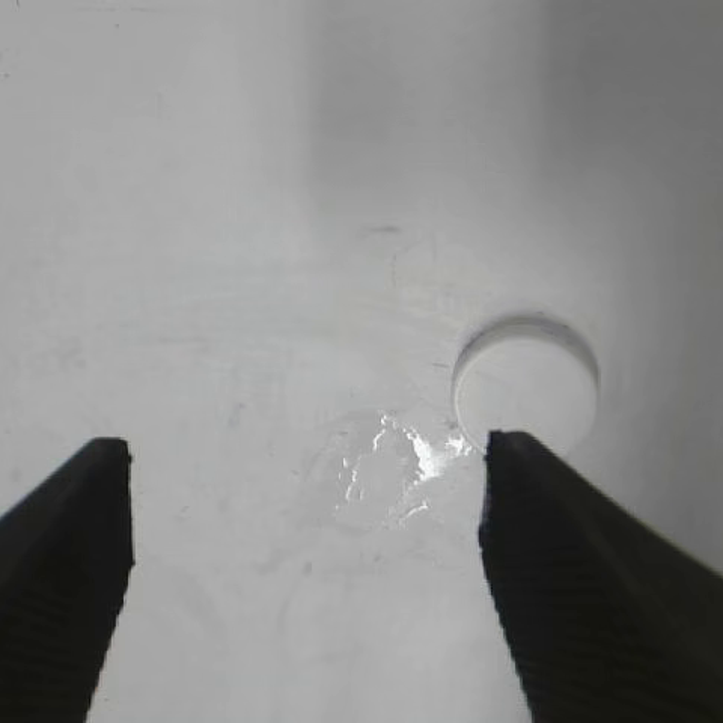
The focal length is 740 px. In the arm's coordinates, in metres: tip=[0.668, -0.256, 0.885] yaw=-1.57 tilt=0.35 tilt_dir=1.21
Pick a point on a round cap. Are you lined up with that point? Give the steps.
Round cap: pixel (526, 378)
Spot straight below the gripper: (418, 317)
Error right in the picture: about 0.032 m
Error up in the picture: about -0.014 m
Picture right, in the arm's axes = (cos(yaw), sin(yaw)) = (cos(-1.57), sin(-1.57)) = (0.001, -1.000)
Picture up, in the arm's axes = (-sin(yaw), cos(yaw)) = (1.000, 0.001)
Move = error right * picture right + error up * picture up = 0.032 * (0.001, -1.000) + (-0.014) * (1.000, 0.001) = (-0.014, -0.032) m
New position = tip + move = (0.668, -0.256) + (-0.014, -0.032) = (0.654, -0.288) m
Length of the move = sqrt((-0.014)^2 + (-0.032)^2) = 0.035 m
Lined up (within 0.02 m)? 0.035 >= 0.02, so no
